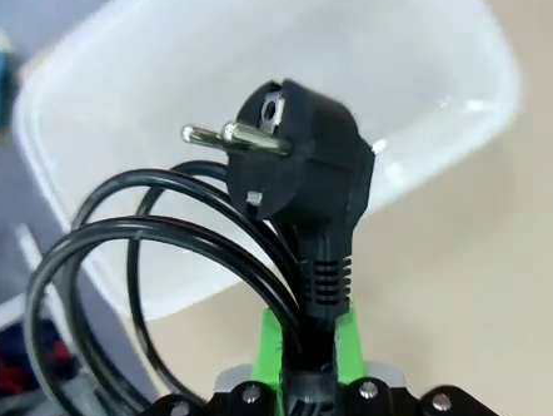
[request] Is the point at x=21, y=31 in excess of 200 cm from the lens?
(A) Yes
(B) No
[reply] (B) No
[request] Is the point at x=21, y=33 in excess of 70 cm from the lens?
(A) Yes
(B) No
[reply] (A) Yes
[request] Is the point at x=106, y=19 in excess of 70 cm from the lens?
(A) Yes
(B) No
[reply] (B) No
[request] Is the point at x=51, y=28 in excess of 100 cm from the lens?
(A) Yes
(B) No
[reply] (A) Yes
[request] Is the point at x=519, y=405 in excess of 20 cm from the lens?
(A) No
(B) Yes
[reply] (B) Yes
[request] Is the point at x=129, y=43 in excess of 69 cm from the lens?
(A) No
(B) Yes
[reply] (A) No
